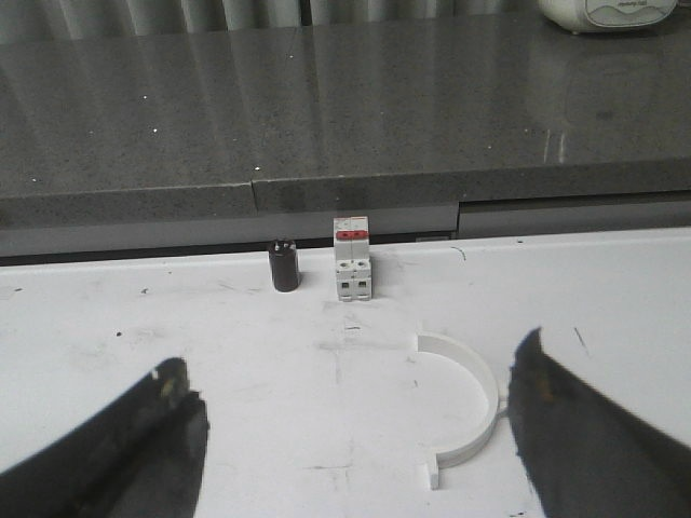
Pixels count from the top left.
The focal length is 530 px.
* **distance from camera to pixel x=159, y=139:** 67.1 cm
* **pixel x=400, y=394 distance to camera:** 45.5 cm
* **estimated depth of pixel x=400, y=343:** 50.1 cm
* **depth at pixel x=603, y=152:** 56.8 cm
* **closer to camera (pixel x=652, y=348 vs pixel x=133, y=169):** Pixel x=652, y=348
